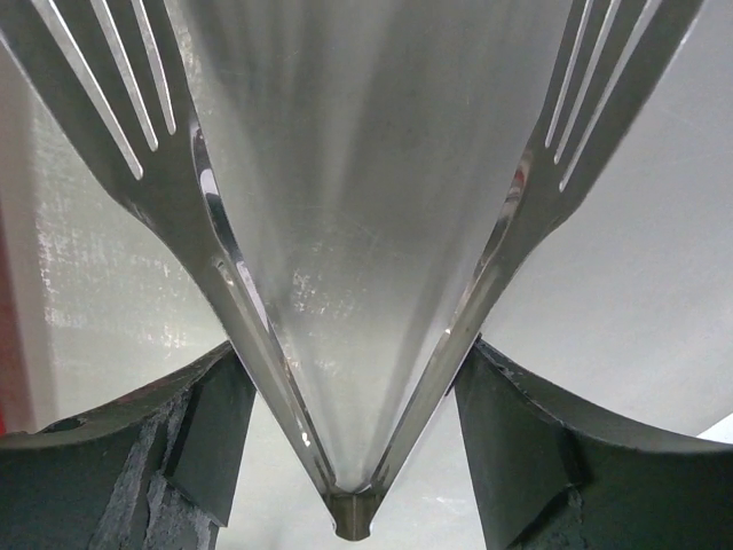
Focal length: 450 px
Depth estimate for the spot at (255, 282), please. Roughly is fine. Say it as you would aloud.

Fourteen centimetres.

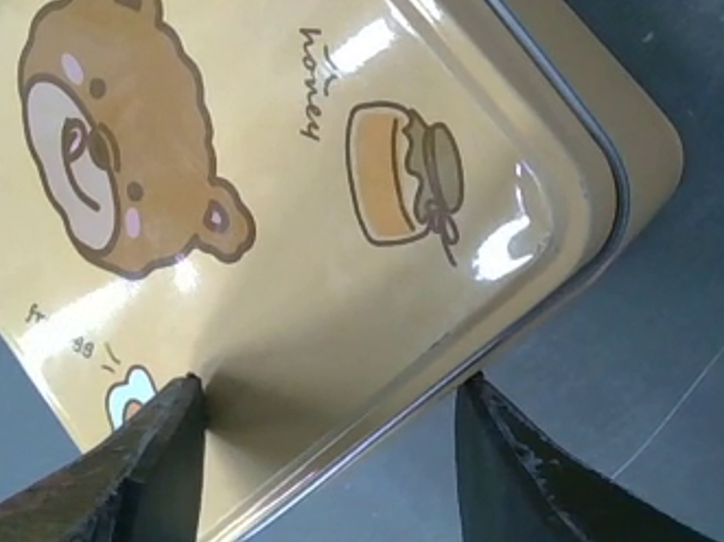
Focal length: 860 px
Depth estimate for the spot at (189, 381), please. Roughly is fine. Say it as you would aloud.

Fourteen centimetres.

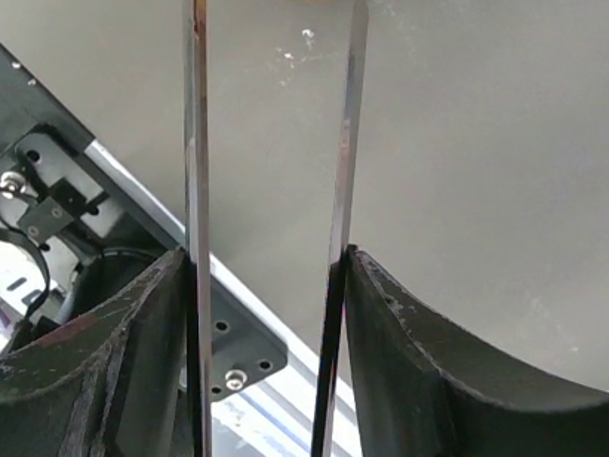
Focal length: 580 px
Depth estimate for the spot at (33, 46), please. Roughly is fine. Say it as you would aloud.

Twenty-six centimetres.

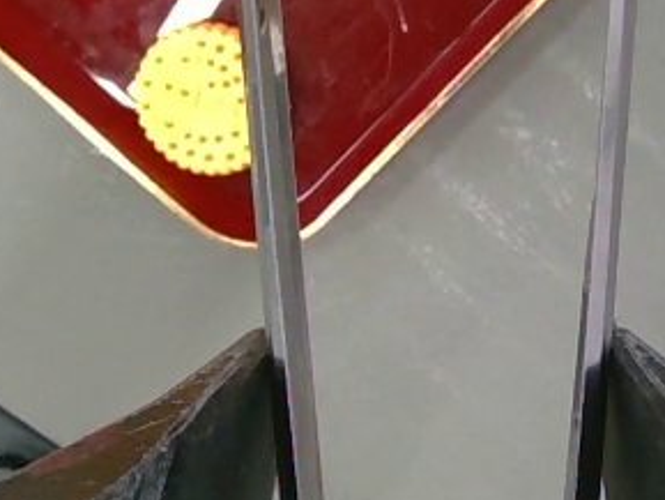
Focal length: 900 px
Depth estimate for the spot at (530, 298), please. Roughly is fine. Say it as you would aloud.

Thirty-one centimetres.

